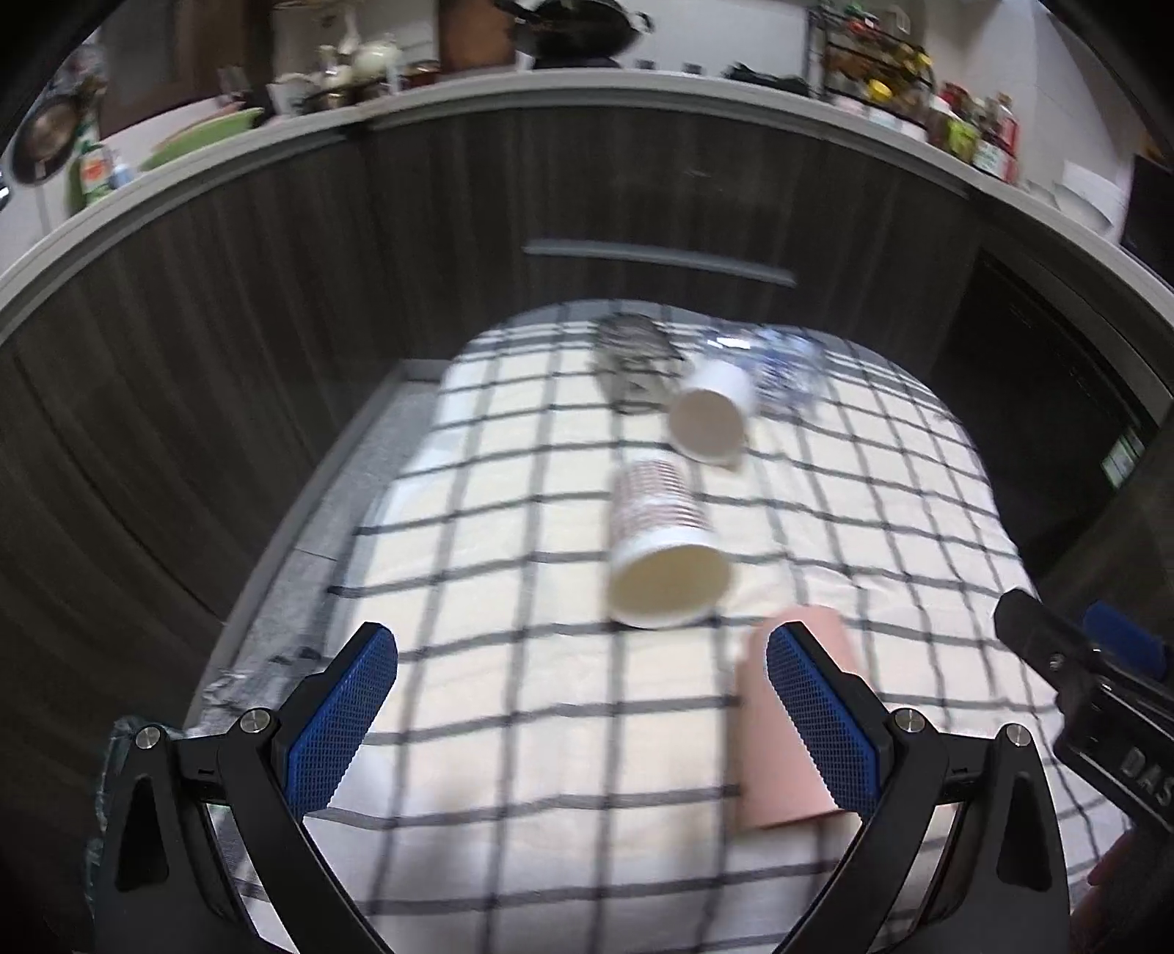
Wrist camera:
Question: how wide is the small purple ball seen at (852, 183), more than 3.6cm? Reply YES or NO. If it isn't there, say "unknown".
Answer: unknown

Question: How wide does the white cup seen at (712, 415) measure, in centimeters? If it isn't there, say "unknown".
Answer: approximately 6.2cm

Question: Give the pixel coordinates of a red-patterned cup. If it isn't there, say "unknown".
Answer: (661, 544)

